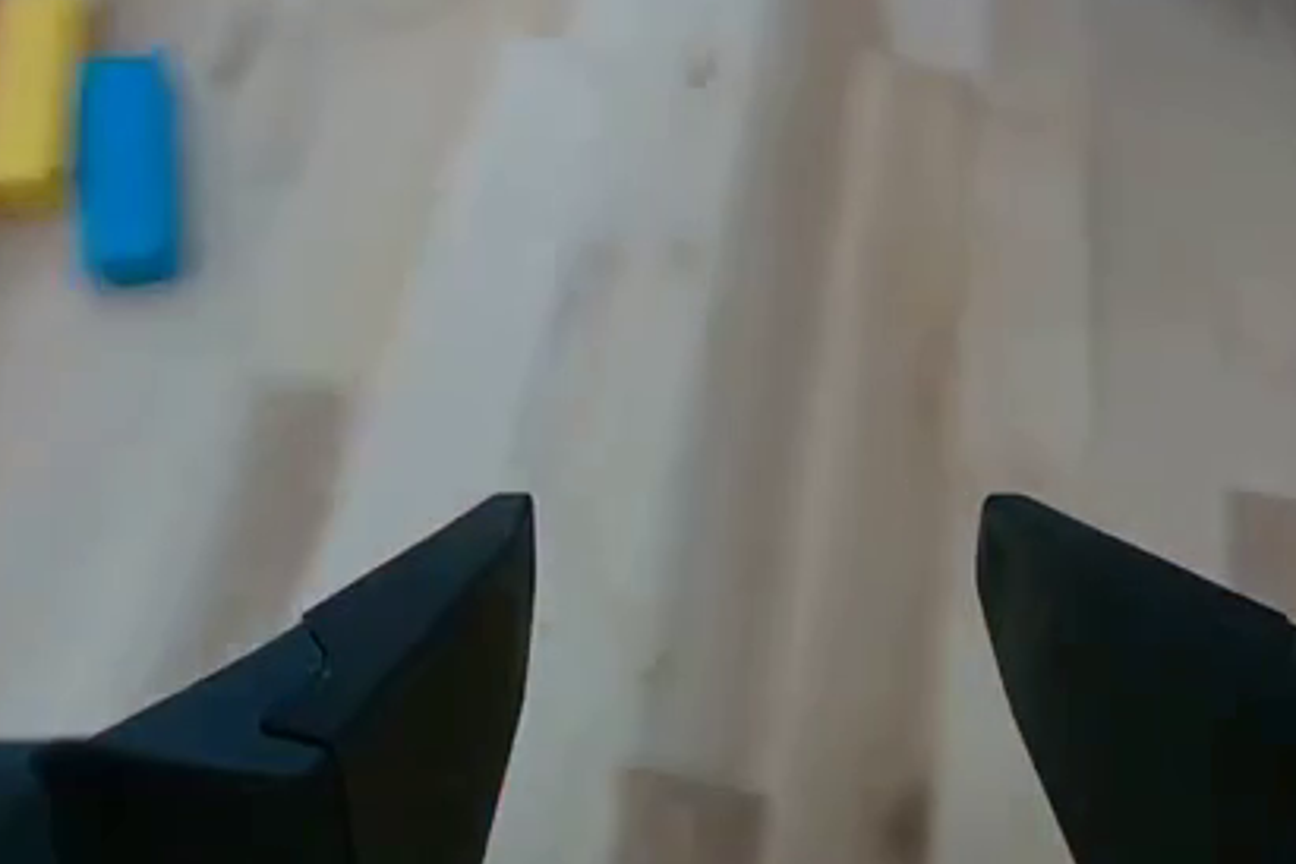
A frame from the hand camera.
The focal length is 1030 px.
Measured across, the blue block seen at <127, 168> comes to 2.8 cm.
